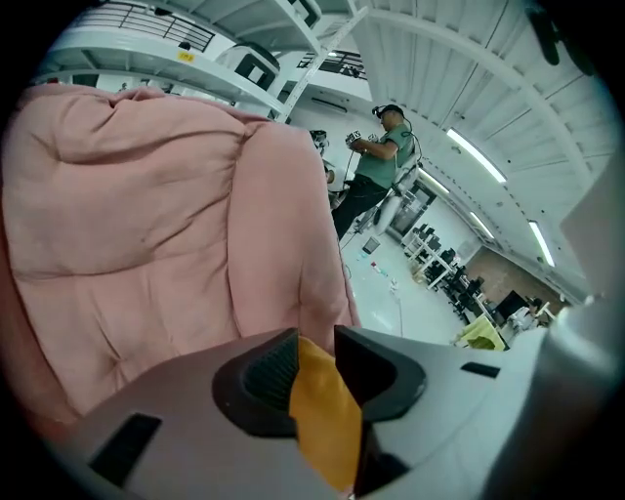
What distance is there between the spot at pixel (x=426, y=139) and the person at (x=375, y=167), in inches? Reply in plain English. The actual distance between the spot at pixel (x=426, y=139) and the person at (x=375, y=167) is close to 127.7 inches.
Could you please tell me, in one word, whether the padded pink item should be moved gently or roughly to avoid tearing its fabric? Gently
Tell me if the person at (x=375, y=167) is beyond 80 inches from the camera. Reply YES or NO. NO
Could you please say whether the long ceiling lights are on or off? Switched on
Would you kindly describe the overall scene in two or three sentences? The view is from a gripper in a bright indoor workspace, with a large padded pink item filling much of the left side. A person in a green top and dark trousers stands in the background wearing something on their head. Further away there are cluttered work surfaces and equipment beneath a white ceiling.
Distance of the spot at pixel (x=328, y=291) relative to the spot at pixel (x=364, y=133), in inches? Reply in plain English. The real-world distance between the spot at pixel (x=364, y=133) and the spot at pixel (x=328, y=291) is approximately 178.8 inches.
